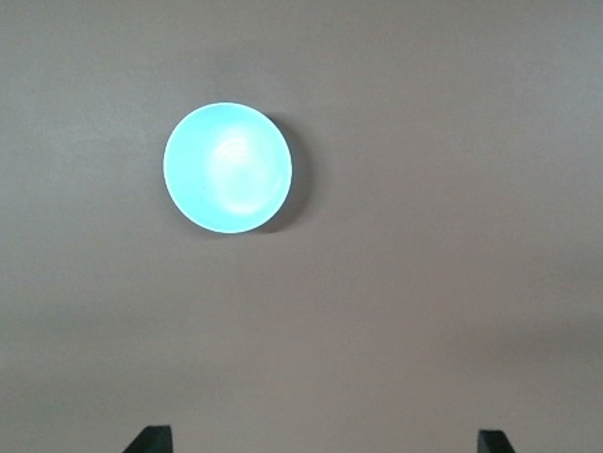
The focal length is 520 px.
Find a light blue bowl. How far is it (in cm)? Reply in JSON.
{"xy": [228, 161], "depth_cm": 51.5}
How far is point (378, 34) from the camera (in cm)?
50.1
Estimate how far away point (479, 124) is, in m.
0.510
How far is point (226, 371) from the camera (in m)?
0.558
